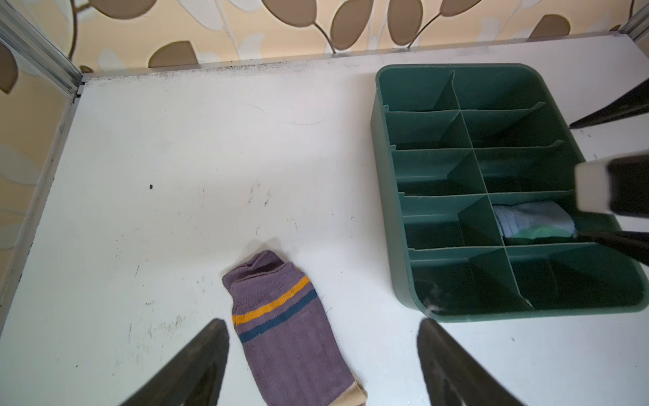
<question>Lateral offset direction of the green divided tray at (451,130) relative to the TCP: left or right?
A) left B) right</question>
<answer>B) right</answer>
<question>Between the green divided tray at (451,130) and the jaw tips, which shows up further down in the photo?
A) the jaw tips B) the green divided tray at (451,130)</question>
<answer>A) the jaw tips</answer>
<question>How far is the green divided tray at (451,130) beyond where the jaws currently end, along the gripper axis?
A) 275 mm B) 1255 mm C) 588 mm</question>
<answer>A) 275 mm</answer>
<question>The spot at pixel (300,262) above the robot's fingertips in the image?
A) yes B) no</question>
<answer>A) yes</answer>
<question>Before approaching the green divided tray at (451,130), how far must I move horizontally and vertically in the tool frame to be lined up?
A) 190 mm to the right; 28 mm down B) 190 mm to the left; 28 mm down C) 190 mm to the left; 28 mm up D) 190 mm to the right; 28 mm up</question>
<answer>D) 190 mm to the right; 28 mm up</answer>
